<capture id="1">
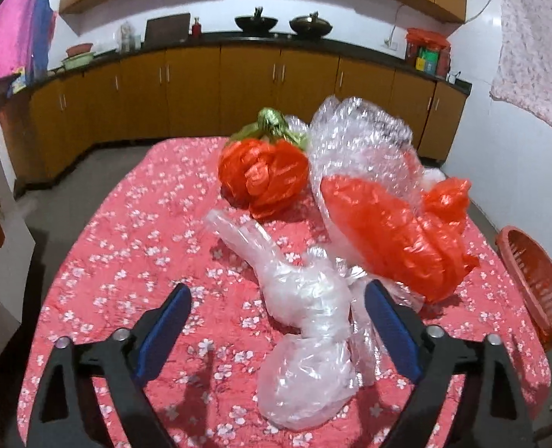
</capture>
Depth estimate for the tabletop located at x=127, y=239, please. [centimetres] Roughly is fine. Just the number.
21
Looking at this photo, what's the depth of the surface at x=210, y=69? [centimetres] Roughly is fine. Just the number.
125
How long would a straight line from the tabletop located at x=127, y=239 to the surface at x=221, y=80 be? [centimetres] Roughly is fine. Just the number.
147
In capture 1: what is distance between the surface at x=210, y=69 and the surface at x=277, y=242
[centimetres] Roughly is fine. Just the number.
151
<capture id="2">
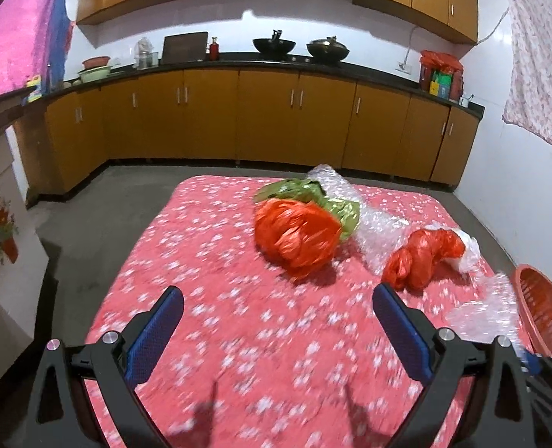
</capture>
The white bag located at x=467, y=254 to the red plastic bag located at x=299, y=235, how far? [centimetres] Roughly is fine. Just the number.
24
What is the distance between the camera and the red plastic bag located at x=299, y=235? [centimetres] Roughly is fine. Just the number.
24
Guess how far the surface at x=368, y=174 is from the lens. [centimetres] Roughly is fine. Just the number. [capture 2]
170
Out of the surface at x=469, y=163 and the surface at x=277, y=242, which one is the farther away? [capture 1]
surface at x=469, y=163
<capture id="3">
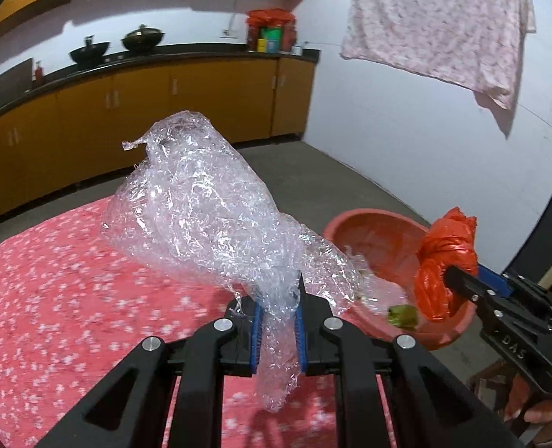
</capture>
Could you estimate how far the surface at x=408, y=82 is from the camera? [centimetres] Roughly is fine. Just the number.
109
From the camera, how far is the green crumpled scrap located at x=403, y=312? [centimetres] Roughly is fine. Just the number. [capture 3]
29
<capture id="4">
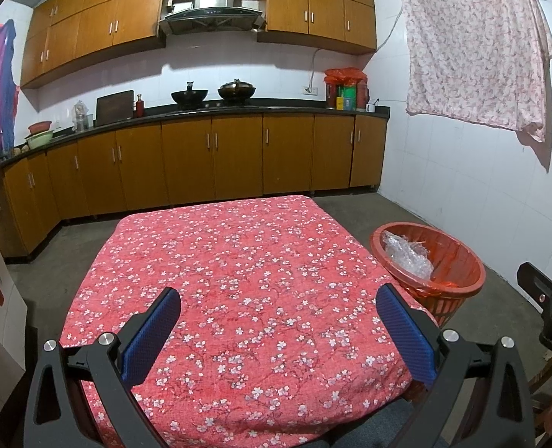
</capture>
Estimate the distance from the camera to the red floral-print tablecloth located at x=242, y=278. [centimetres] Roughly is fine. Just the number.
37
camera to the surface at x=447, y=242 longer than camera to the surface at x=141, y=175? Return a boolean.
false
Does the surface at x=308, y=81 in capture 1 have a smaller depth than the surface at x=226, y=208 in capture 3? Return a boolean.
false
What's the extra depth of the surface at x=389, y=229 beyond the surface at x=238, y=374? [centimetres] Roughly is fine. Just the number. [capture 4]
30
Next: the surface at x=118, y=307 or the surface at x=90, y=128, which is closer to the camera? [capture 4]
surface at x=118, y=307
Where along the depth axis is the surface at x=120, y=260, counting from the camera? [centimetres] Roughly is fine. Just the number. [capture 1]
19
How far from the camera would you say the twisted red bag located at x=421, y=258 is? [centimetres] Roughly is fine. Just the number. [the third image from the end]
23
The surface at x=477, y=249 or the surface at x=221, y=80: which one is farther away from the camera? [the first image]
surface at x=221, y=80
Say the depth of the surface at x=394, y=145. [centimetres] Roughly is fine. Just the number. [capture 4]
186
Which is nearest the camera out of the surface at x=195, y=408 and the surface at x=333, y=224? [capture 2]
surface at x=195, y=408
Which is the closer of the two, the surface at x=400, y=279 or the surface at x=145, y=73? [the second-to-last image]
surface at x=400, y=279
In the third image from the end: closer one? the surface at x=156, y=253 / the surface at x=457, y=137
surface at x=156, y=253
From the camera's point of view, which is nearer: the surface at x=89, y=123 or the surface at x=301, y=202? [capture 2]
surface at x=301, y=202
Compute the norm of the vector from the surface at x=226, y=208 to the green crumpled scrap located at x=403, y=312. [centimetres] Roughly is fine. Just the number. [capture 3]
31
